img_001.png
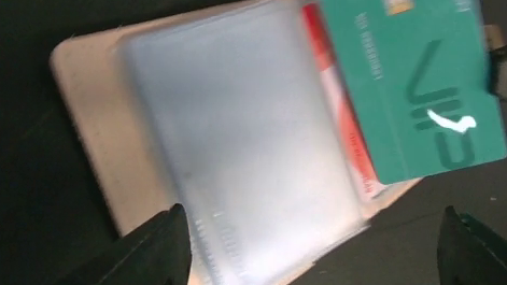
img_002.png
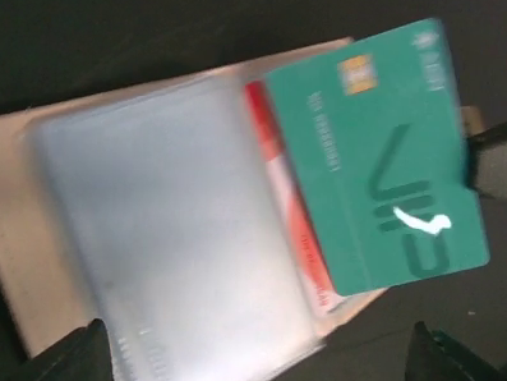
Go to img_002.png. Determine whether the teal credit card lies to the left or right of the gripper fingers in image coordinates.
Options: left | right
right
